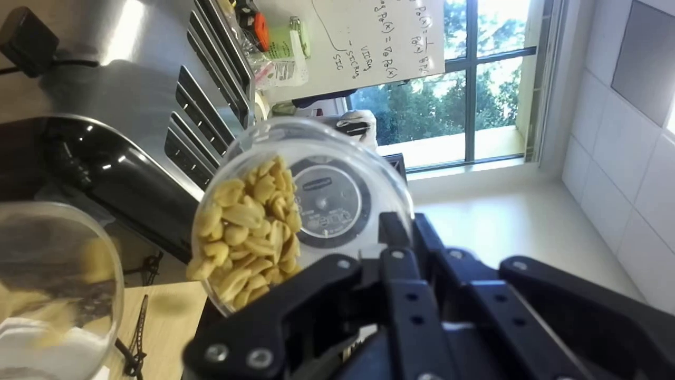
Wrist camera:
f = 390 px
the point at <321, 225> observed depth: 0.2 meters
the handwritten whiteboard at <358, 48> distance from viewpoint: 1.2 meters
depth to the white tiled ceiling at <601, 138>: 3.2 meters
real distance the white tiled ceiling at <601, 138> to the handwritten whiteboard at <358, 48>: 2.9 meters
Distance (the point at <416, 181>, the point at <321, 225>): 4.4 meters
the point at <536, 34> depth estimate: 3.5 meters
